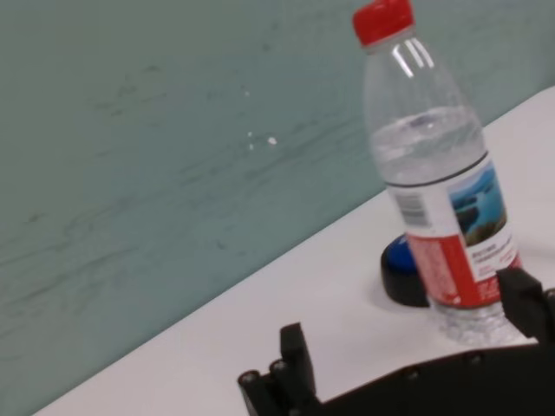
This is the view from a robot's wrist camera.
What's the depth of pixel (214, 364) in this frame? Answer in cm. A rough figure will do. Approx. 45 cm
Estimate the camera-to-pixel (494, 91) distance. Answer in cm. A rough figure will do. Approx. 73 cm
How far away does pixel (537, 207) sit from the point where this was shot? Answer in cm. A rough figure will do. Approx. 48 cm
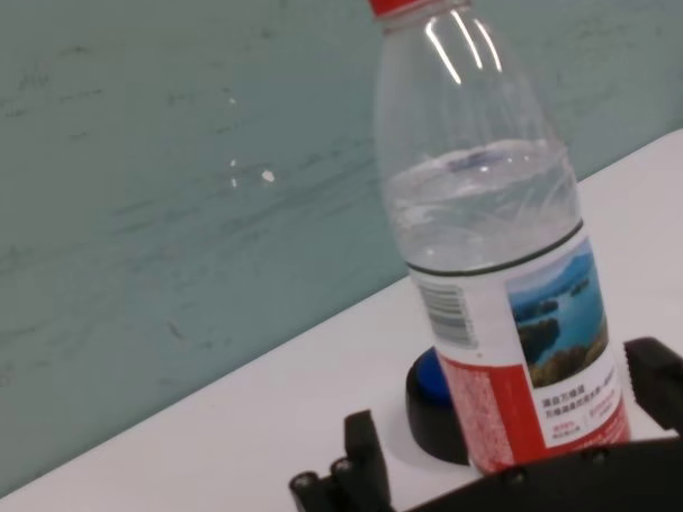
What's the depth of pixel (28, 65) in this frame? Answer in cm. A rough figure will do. Approx. 41 cm
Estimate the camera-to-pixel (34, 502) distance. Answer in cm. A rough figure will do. Approx. 42 cm
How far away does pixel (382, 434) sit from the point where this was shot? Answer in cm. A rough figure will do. Approx. 37 cm
